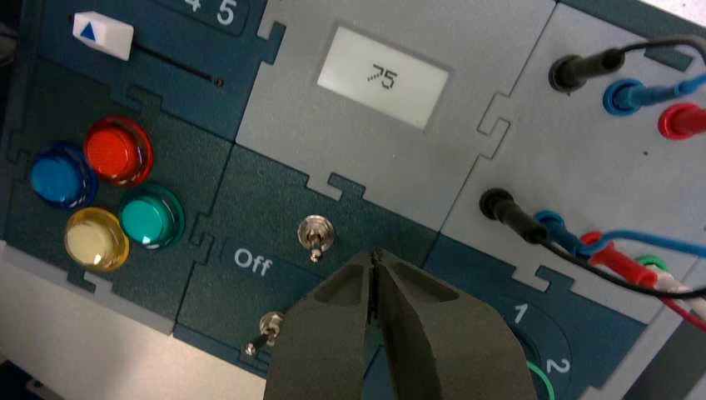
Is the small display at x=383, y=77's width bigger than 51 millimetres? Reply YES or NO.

NO

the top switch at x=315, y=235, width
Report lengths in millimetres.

That'd be about 18 millimetres.

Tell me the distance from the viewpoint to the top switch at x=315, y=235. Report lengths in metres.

I'd say 0.158 metres.

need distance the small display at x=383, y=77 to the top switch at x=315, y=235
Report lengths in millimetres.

roughly 73 millimetres

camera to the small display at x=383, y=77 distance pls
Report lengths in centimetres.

It's 14.4 centimetres away.

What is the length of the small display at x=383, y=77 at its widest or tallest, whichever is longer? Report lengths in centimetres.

Around 4.9 centimetres, longest side.

